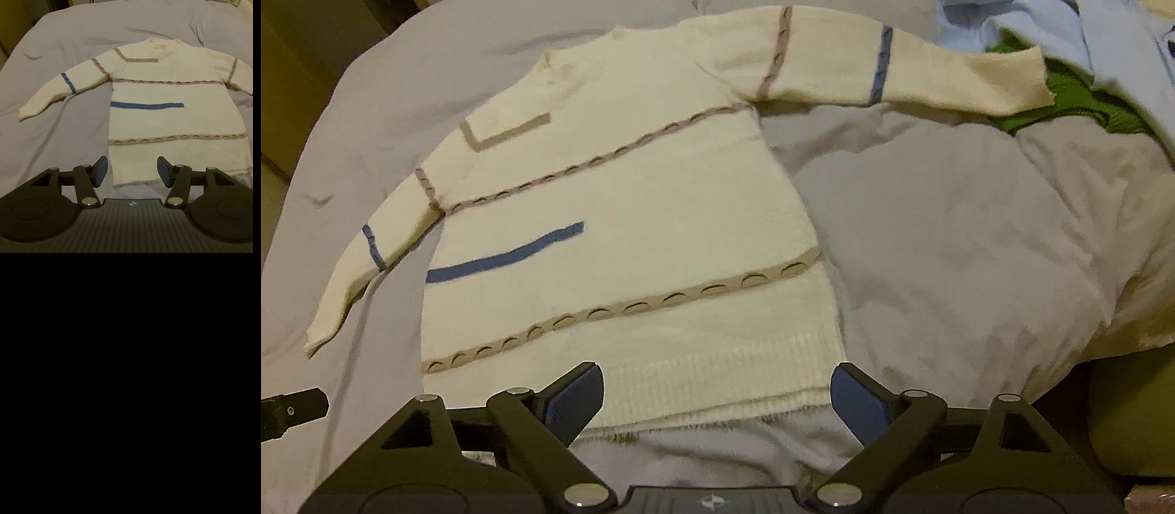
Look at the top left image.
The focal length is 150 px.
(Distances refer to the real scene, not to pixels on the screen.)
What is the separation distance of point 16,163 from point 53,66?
0.412 meters

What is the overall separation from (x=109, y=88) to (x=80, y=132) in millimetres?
180

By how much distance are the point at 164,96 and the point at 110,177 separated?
0.961 ft

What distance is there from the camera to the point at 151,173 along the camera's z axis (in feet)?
1.101

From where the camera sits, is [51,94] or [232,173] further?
[51,94]

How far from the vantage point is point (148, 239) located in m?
0.040

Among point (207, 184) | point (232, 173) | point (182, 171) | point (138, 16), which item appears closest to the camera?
point (207, 184)

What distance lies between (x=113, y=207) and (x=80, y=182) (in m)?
0.030

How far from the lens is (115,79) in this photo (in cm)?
48.5

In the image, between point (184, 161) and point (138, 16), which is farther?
point (138, 16)

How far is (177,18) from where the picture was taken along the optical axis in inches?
25.83

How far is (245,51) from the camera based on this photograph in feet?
1.548

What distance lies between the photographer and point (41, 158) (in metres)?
0.364

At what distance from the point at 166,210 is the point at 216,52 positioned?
731mm

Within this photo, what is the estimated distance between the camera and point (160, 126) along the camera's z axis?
39.3cm

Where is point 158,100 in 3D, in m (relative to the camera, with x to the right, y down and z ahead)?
(0.099, -0.080, 0.440)

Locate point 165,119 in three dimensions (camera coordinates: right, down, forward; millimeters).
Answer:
(110, -18, 403)

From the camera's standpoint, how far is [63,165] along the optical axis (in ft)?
1.147

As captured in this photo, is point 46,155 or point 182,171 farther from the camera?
point 46,155

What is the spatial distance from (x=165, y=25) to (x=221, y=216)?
2.746 feet

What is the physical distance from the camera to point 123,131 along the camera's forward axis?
0.387 meters

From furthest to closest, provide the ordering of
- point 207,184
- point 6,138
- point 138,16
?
point 138,16, point 6,138, point 207,184

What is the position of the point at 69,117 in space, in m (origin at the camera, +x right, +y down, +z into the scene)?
(-0.169, -0.025, 0.415)
